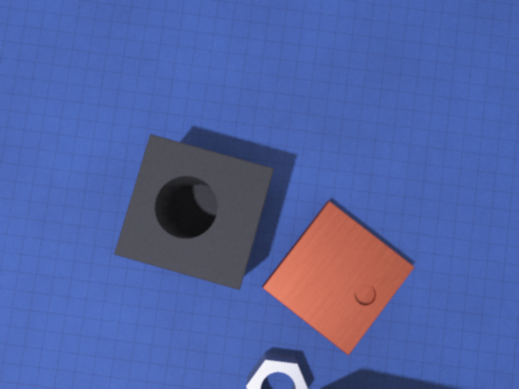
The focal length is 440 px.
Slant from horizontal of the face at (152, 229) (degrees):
0
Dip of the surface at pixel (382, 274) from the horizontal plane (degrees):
0
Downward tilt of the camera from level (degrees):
86
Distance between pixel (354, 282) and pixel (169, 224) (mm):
115
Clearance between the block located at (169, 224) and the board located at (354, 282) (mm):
13
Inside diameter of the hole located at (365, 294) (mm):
13
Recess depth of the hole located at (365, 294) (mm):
4
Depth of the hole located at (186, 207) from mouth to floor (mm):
51
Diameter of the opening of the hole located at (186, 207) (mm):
32
